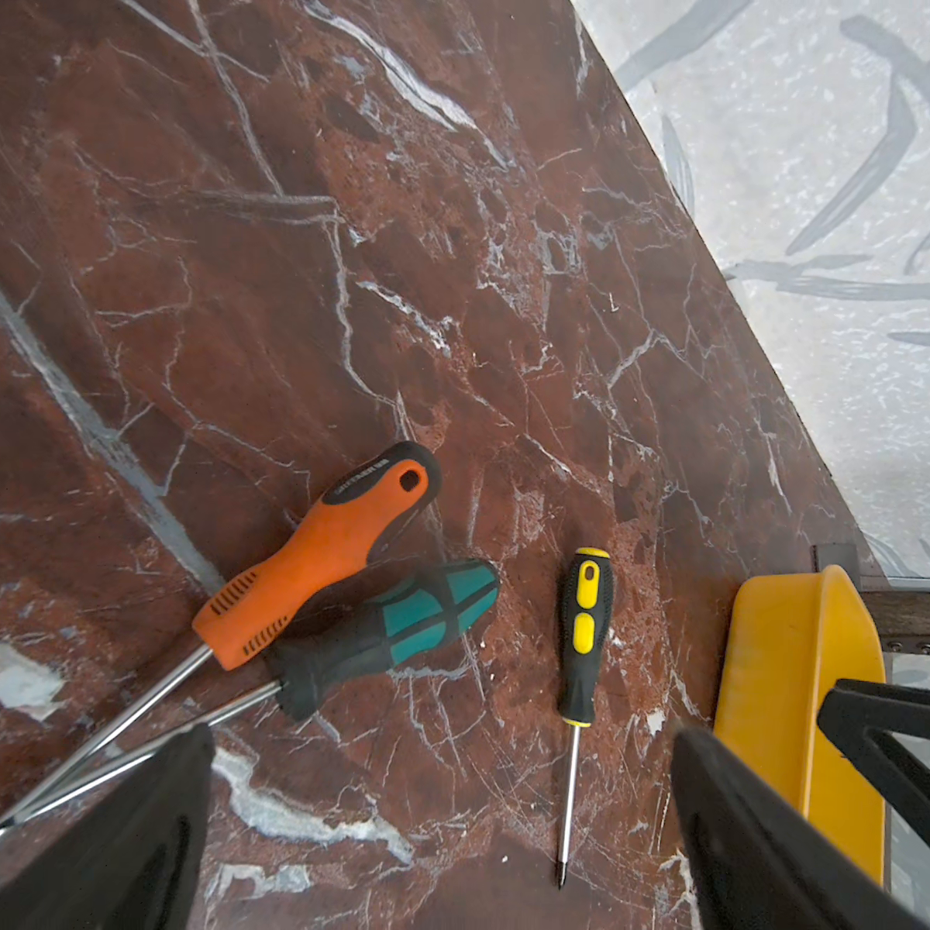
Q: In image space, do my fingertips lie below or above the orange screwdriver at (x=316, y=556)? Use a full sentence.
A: In the frame, the fingertips are below the orange screwdriver at (x=316, y=556).
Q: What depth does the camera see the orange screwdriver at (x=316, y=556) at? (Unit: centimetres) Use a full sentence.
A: The image puts the orange screwdriver at (x=316, y=556) at a depth of 17.5 cm.
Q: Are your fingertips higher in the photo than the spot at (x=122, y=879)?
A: Yes.
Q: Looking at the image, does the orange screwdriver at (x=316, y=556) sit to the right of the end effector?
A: no
